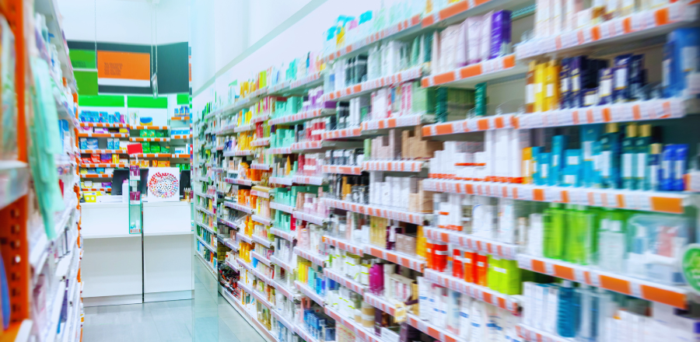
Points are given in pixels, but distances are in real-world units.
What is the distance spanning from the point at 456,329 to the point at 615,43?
1.70m

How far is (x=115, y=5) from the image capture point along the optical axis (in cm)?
1239

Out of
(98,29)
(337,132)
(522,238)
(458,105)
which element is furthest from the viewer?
(98,29)

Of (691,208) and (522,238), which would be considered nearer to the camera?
(691,208)

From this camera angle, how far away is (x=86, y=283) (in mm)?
7012

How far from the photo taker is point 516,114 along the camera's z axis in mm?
2279

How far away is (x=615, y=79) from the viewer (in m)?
1.91

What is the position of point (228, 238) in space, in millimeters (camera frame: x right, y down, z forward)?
(-2006, 1109, 7891)

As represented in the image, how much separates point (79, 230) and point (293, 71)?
338 cm

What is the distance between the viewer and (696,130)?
6.48 ft

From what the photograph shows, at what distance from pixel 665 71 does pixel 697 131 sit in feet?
1.37

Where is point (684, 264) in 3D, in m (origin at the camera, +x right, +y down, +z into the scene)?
(1.12, 0.31, 1.61)

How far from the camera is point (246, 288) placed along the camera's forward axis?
6598 millimetres

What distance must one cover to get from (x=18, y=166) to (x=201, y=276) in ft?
22.7

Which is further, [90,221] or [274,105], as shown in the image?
[90,221]

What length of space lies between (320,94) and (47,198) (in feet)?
11.3

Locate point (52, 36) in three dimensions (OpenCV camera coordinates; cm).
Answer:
(-205, -93, 330)

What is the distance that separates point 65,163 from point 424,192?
2481 mm

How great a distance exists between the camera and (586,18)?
6.49 ft

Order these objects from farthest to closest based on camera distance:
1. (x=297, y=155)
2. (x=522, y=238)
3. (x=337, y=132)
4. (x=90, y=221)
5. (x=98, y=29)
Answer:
(x=98, y=29) → (x=90, y=221) → (x=297, y=155) → (x=337, y=132) → (x=522, y=238)

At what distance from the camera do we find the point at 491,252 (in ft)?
7.78

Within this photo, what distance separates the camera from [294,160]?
208 inches

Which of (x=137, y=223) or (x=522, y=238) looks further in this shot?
(x=137, y=223)
